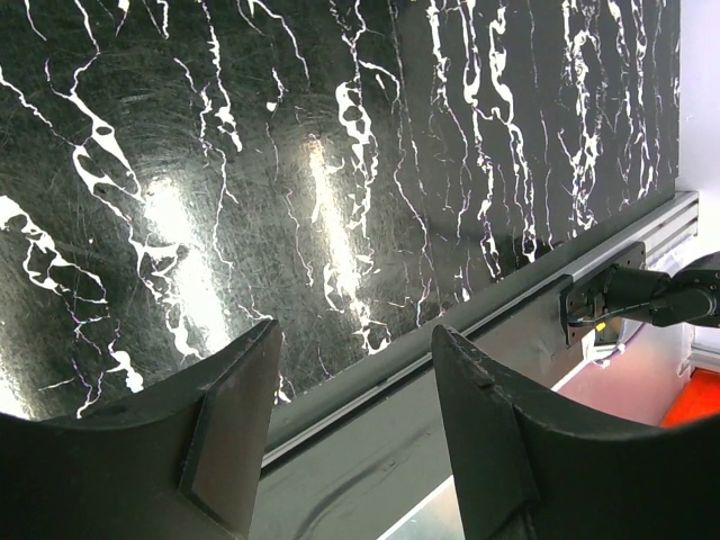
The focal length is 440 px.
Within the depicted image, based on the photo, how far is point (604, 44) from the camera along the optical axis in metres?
0.488

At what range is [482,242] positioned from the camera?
413 millimetres

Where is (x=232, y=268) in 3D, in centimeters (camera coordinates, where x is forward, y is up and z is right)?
(27.6, 0.4, -8.1)

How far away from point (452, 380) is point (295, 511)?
26.8 centimetres

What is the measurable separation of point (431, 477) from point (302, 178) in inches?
11.82

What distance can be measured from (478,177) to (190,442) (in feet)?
1.214

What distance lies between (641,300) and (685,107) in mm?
352

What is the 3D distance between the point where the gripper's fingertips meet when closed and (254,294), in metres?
0.154

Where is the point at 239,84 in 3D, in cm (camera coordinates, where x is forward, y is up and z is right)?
(26.2, 11.4, -7.4)

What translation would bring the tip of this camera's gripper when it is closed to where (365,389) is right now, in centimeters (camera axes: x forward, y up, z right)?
(20.8, -7.5, 0.5)

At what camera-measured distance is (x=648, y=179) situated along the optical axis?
600mm

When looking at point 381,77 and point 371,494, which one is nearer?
point 381,77

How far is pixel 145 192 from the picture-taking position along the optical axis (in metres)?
0.241

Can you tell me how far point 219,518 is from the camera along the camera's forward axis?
87mm

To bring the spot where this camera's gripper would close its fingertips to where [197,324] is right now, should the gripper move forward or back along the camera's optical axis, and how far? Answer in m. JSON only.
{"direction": "forward", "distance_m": 0.119}

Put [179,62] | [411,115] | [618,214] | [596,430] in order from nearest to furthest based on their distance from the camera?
[596,430]
[179,62]
[411,115]
[618,214]

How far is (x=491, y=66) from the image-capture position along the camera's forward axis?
0.386 metres

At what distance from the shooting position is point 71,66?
0.702 ft

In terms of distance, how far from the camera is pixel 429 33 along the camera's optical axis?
0.341 metres

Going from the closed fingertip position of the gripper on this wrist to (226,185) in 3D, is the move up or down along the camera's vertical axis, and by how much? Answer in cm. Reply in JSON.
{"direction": "up", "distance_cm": 7.4}

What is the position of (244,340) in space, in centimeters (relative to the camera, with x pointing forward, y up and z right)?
(11.9, -1.8, -3.2)

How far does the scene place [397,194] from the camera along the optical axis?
345 mm

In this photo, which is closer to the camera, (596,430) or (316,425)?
(596,430)

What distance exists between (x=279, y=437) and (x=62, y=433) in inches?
11.47

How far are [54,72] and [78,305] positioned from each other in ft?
0.381

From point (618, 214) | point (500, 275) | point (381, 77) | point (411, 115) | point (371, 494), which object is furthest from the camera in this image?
point (618, 214)

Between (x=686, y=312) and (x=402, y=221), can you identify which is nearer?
(x=402, y=221)
